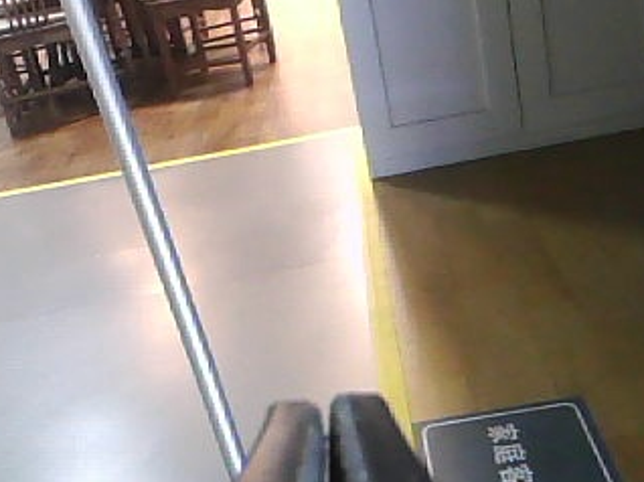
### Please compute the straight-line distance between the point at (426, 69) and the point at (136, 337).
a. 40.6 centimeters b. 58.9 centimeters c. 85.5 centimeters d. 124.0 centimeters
d

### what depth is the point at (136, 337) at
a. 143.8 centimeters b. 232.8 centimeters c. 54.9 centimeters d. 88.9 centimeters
b

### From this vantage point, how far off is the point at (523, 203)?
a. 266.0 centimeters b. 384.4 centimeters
a

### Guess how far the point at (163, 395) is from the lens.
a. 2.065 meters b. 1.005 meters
a

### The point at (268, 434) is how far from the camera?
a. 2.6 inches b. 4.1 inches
b

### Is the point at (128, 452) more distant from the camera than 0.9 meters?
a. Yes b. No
a

